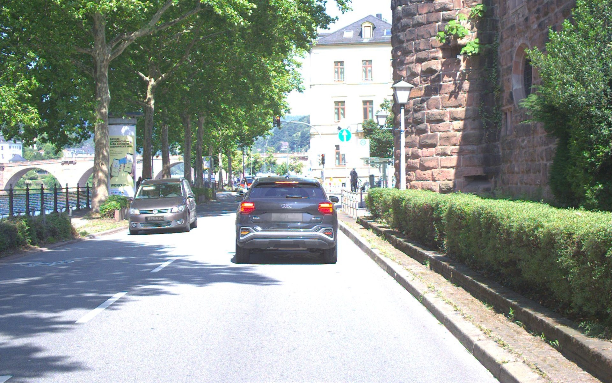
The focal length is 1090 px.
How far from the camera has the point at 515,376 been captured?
768 centimetres

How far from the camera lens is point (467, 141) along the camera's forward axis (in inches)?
1522

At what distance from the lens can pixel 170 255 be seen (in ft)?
70.0

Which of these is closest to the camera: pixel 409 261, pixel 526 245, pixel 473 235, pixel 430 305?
pixel 526 245

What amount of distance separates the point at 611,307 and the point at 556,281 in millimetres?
1584

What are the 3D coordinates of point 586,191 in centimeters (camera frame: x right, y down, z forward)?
(581, 9, 2246)

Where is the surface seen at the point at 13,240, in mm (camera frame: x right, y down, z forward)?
(-6183, 1106, 23221)

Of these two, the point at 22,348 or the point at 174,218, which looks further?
the point at 174,218

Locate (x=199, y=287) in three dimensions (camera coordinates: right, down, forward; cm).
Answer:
(-142, 135, 1485)

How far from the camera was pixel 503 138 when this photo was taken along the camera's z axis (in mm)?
38119

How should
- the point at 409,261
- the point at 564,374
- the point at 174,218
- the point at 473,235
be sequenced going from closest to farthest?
the point at 564,374, the point at 473,235, the point at 409,261, the point at 174,218

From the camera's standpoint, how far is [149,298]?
1342 centimetres

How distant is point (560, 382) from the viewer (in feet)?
23.6

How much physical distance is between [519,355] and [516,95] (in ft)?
97.0

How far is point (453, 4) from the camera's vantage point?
38.8 metres

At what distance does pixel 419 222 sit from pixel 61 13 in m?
21.9

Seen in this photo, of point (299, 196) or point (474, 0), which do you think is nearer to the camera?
point (299, 196)

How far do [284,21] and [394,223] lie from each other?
19717mm

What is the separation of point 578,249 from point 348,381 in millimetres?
2124

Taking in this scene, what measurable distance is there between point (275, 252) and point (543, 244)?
9773mm

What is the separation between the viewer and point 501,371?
26.6 feet

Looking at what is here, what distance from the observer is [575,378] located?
24.2 ft
